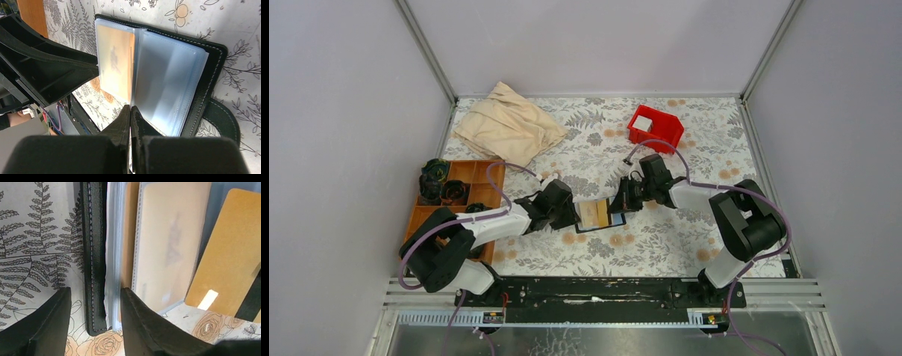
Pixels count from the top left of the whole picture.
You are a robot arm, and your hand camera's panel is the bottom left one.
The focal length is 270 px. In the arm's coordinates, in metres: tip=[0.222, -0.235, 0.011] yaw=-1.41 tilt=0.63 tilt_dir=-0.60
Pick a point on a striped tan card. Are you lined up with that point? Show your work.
Striped tan card: at (243, 249)
Spot straight below the gripper: (94, 290)
Offset right in the picture: about 0.088 m
Offset up in the picture: about 0.018 m
Picture right, in the arm's axes = (cos(yaw), sin(yaw)) = (cos(-1.41), sin(-1.41)) = (0.160, -0.987)
Picture up, in the arm's axes = (-sin(yaw), cos(yaw)) = (0.987, 0.160)
Move = offset right * picture right + offset up * picture up = 0.088 * (0.160, -0.987) + 0.018 * (0.987, 0.160) = (0.032, -0.084) m
Target = tip + move = (0.222, -0.235) + (0.032, -0.084) = (0.254, -0.319) m
Distance to move = sqrt(0.032^2 + (-0.084)^2) = 0.090 m
Lined up (within 0.02 m)? 0.090 >= 0.02, so no
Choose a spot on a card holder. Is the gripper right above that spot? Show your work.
Card holder: at (94, 243)
Spot straight below the gripper: (94, 290)
Offset right in the picture: about 0.000 m
Offset up in the picture: about 0.028 m
Picture right, in the arm's axes = (cos(yaw), sin(yaw)) = (cos(-1.41), sin(-1.41)) = (0.160, -0.987)
Picture up, in the arm's axes = (-sin(yaw), cos(yaw)) = (0.987, 0.160)
Move = offset right * picture right + offset up * picture up = 0.000 * (0.160, -0.987) + 0.028 * (0.987, 0.160) = (0.028, 0.004) m
Target = tip + move = (0.222, -0.235) + (0.028, 0.004) = (0.250, -0.231) m
Distance to move = sqrt(0.028^2 + 0.004^2) = 0.028 m
Lined up (within 0.02 m)? 0.028 >= 0.02, so no
